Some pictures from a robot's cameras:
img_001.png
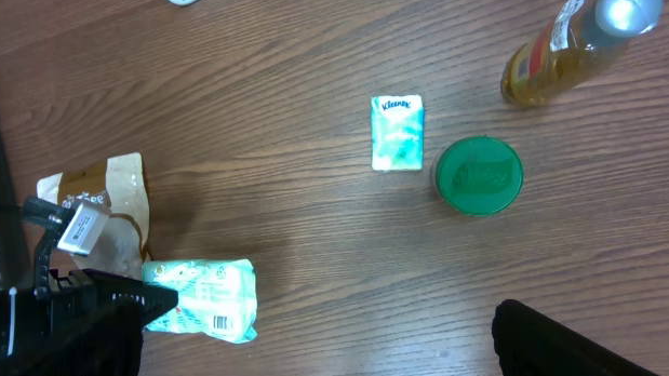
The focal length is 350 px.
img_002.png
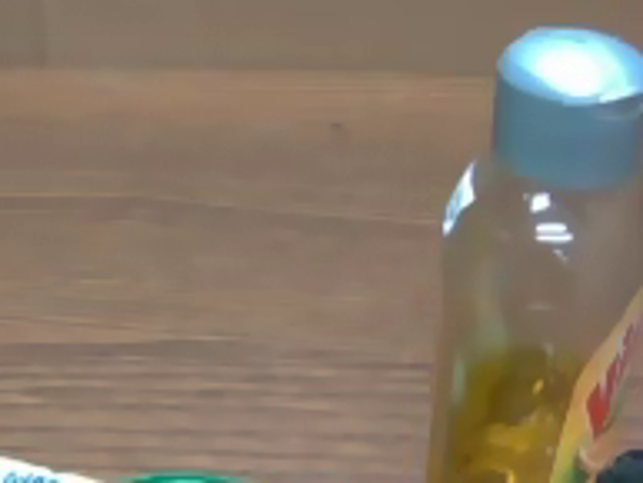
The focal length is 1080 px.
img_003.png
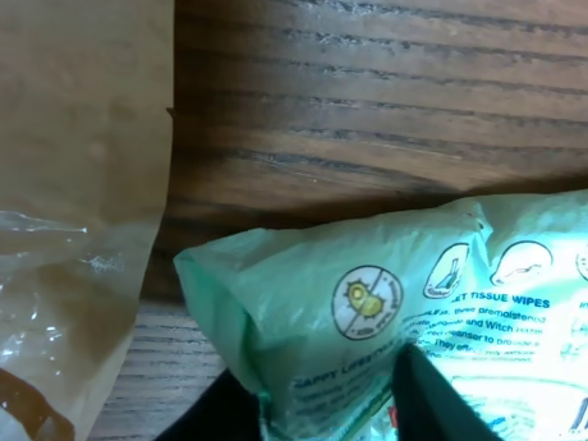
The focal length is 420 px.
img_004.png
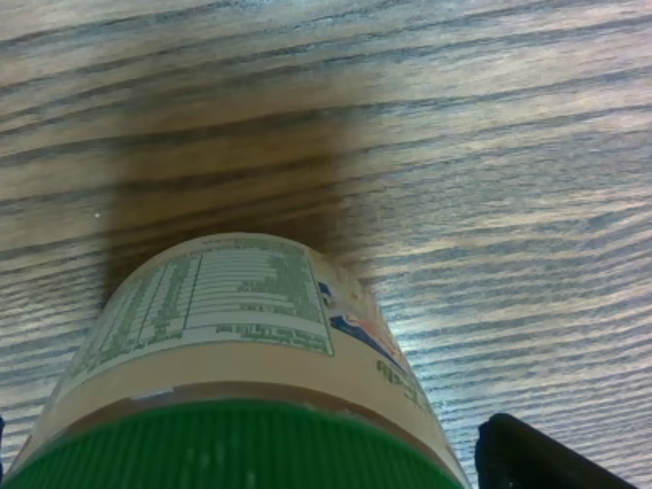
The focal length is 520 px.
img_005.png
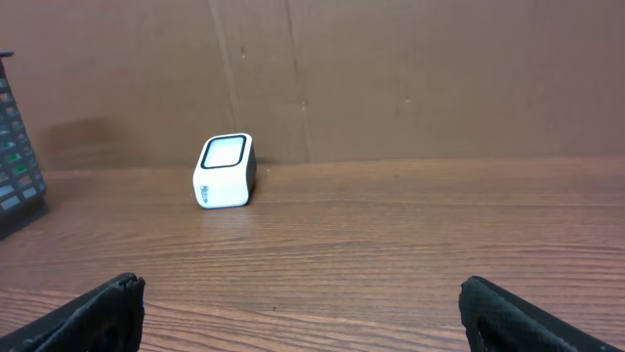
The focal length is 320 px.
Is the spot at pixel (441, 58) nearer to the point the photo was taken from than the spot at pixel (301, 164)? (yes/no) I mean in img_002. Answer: No.
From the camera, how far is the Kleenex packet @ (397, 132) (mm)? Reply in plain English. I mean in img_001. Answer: About 351 millimeters from the camera.
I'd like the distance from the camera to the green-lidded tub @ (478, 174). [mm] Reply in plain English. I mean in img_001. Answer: I'd estimate 286 millimeters.
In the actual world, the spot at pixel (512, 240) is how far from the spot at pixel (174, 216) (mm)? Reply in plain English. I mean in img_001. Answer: Somewhere around 393 millimeters.
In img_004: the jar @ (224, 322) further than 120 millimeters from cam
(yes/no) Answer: No.
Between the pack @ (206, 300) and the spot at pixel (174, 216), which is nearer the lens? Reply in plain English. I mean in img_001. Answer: Looks like the pack @ (206, 300).
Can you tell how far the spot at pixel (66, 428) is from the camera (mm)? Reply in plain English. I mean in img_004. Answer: 58 millimeters, roughly.
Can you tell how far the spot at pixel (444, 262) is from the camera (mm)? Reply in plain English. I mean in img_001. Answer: I'd estimate 377 millimeters.
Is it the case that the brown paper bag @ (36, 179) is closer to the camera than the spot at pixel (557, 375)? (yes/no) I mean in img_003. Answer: Yes.
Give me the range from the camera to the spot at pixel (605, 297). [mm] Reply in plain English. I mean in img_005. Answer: 287 millimeters.
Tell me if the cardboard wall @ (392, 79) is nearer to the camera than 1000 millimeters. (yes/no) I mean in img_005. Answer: Yes.
